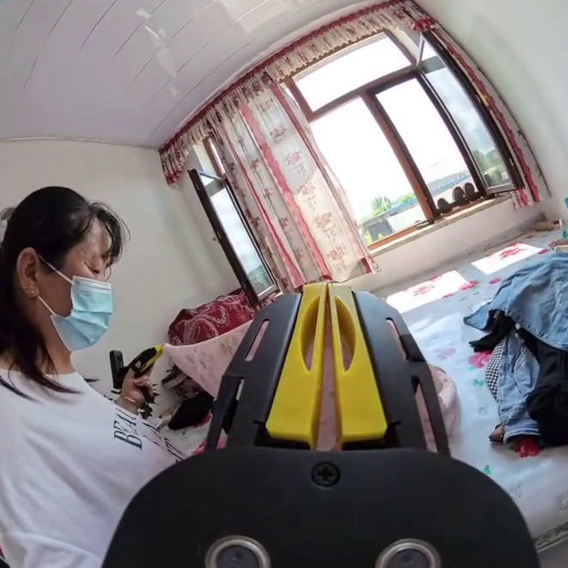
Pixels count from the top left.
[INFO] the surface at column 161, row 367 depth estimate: 2.19 m
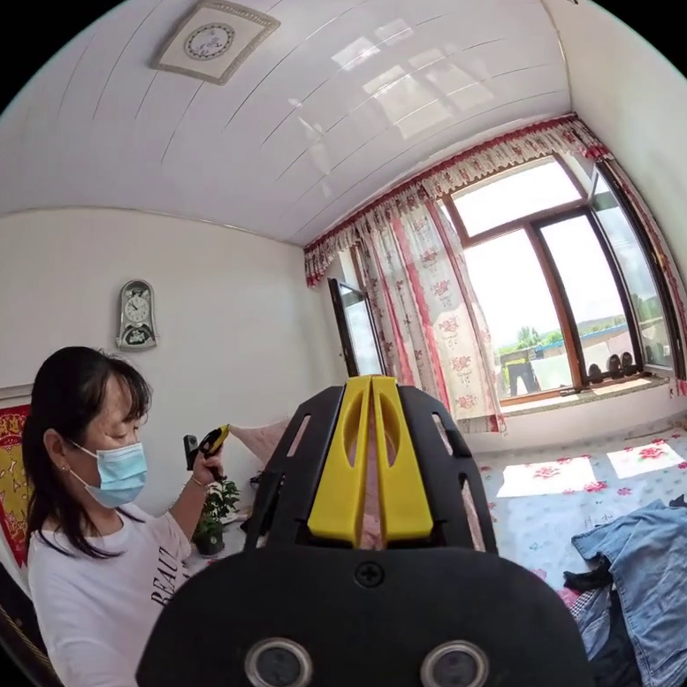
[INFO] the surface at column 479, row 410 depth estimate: 2.23 m
